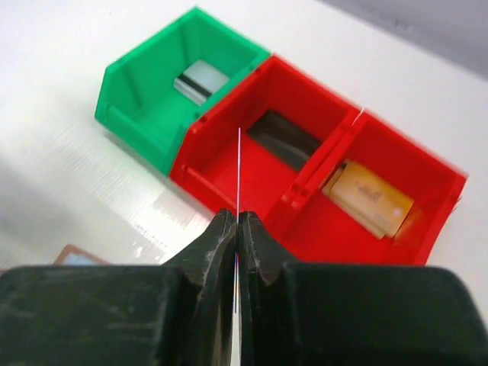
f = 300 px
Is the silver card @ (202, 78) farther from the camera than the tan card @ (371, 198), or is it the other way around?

The silver card

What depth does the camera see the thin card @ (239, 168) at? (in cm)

34.8 cm

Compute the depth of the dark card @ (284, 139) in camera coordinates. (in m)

0.368 m

